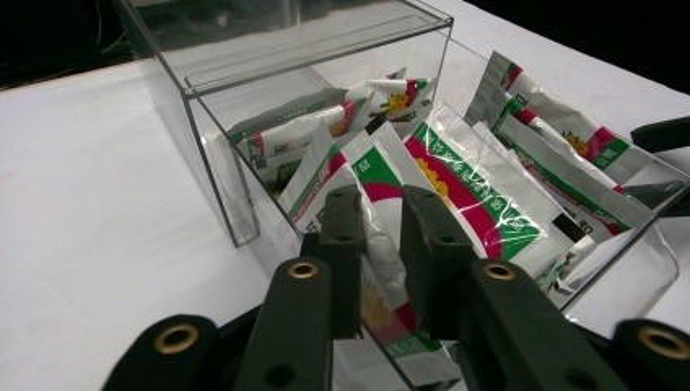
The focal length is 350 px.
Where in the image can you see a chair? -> no chair in view
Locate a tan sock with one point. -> tan sock not found
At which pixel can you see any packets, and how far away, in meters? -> (479, 188), 0.13 m
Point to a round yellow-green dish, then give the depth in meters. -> round yellow-green dish not visible
